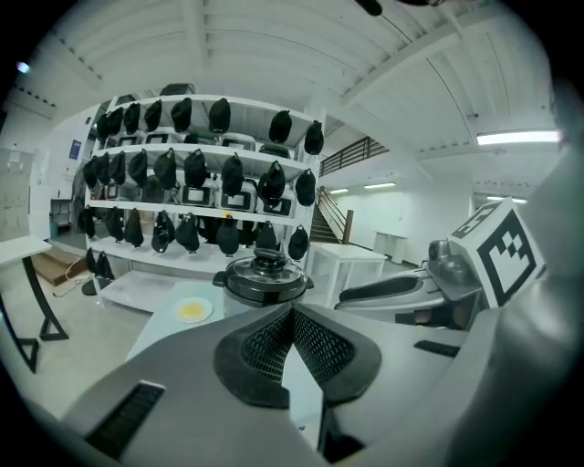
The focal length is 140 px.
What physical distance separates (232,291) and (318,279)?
1.871 meters

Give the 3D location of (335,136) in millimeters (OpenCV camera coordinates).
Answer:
(1430, -3176, 3746)

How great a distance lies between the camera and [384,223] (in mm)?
3846

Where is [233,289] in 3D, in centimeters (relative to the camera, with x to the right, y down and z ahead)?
(-14.2, 13.4, 31.5)

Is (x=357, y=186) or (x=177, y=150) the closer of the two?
(x=177, y=150)

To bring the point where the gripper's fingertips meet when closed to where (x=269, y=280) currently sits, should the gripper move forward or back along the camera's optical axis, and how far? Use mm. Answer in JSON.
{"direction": "forward", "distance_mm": 229}

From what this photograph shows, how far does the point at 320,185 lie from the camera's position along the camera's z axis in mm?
6348

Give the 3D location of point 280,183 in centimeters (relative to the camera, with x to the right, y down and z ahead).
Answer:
(-6.3, -32.9, 84.3)

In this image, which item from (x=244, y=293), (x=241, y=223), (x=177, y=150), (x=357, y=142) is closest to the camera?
(x=244, y=293)

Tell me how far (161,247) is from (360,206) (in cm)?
537.6

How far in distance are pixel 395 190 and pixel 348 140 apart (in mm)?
2199

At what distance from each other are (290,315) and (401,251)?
424.0 cm

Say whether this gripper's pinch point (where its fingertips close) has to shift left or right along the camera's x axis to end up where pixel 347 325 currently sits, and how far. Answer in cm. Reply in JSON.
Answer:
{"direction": "right", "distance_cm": 2.2}

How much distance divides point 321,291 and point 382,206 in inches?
144.12

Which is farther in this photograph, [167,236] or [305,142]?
[305,142]

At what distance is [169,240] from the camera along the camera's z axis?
745mm

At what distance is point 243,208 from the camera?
1067 millimetres

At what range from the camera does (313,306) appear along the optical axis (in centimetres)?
9.7

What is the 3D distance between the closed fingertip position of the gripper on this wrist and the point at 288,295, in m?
0.231

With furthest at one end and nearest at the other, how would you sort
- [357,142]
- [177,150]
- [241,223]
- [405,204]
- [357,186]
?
[357,186], [357,142], [405,204], [241,223], [177,150]

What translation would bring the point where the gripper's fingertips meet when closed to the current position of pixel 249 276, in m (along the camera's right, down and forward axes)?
(-0.113, 0.053, 0.230)

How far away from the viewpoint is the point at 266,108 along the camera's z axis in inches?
31.96

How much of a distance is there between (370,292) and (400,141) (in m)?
3.150

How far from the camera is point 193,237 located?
768 mm

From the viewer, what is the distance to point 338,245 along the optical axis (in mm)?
1789

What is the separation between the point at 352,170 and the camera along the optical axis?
13.778ft

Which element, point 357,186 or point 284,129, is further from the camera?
point 357,186
